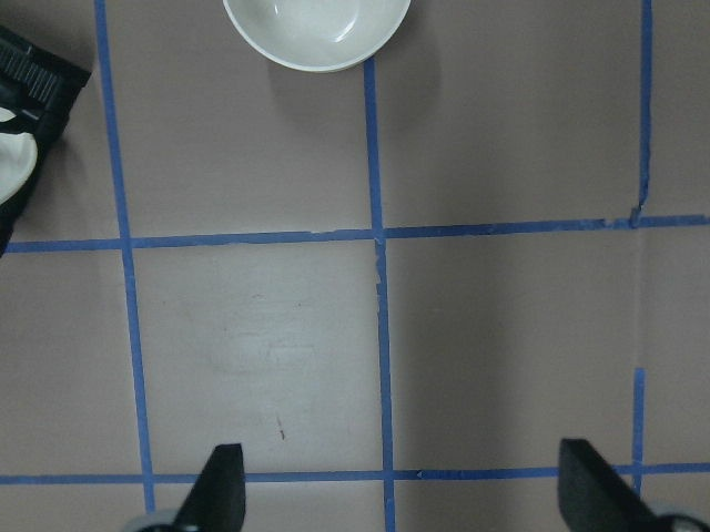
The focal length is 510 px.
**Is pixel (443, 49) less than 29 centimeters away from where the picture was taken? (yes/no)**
no

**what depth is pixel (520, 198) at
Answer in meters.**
Its depth is about 0.480 meters.

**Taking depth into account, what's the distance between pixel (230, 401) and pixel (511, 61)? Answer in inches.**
Straight line: 16.6 inches.

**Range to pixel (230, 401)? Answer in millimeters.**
That's 517 millimeters.

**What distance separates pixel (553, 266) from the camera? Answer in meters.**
0.487 meters.

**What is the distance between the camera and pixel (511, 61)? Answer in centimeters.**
Depth: 46.5 centimeters.

